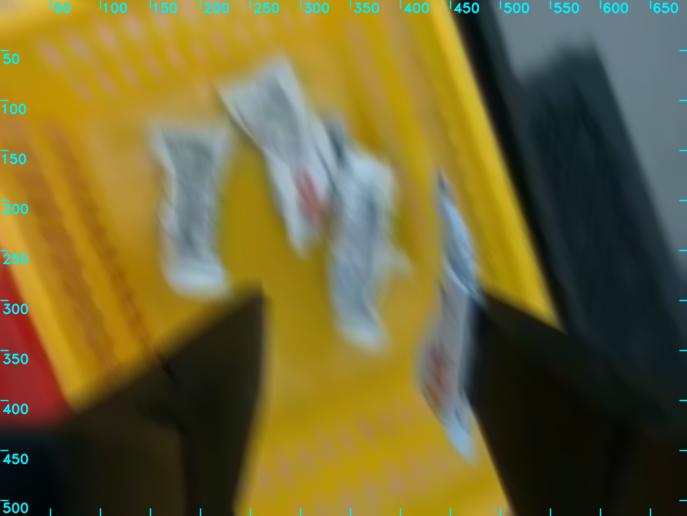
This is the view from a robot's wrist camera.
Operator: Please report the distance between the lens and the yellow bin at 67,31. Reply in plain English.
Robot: Approximately 5.0 inches.
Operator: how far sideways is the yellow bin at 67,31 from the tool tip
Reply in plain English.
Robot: 2.6 inches left to line up with the yellow bin at 67,31.
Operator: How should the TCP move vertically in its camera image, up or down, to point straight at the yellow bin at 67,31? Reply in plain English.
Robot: Should be up.
